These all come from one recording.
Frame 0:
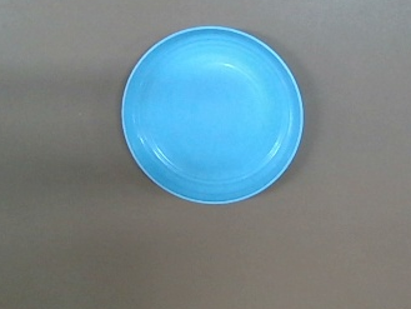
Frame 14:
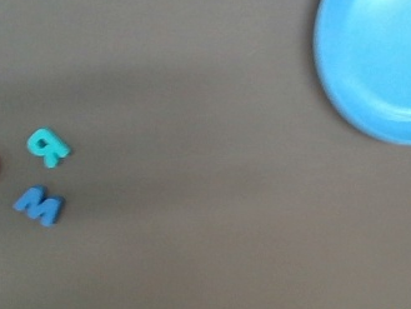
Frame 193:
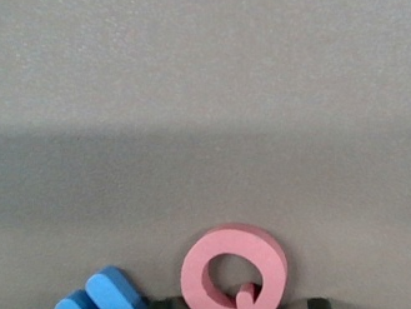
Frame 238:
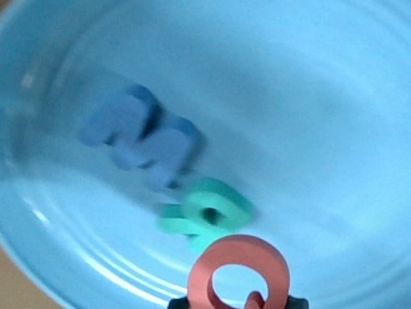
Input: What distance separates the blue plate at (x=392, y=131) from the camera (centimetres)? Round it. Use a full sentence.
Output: The camera sees the blue plate at (x=392, y=131) at a depth of 17 cm.
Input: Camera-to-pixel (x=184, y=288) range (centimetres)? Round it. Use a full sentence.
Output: Relative to the camera, pixel (x=184, y=288) sits at a depth of 23 cm.
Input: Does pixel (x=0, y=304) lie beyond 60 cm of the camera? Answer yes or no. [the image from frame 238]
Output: no
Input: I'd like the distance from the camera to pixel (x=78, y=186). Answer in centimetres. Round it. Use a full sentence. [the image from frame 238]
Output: The range from the camera to pixel (x=78, y=186) is 20 cm.
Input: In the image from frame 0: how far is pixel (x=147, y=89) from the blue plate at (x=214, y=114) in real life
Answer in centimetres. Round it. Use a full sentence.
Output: Pixel (x=147, y=89) lies at a distance from the blue plate at (x=214, y=114) of about 8 cm.
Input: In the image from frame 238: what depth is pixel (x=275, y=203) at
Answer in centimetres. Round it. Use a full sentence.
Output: The camera is separated from pixel (x=275, y=203) by 19 cm.
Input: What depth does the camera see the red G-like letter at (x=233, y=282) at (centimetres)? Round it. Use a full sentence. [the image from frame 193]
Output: The distance between the lens and the red G-like letter at (x=233, y=282) is 16 cm.
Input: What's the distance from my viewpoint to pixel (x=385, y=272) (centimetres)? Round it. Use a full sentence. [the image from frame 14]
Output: Pixel (x=385, y=272) is at a depth of 50 cm.
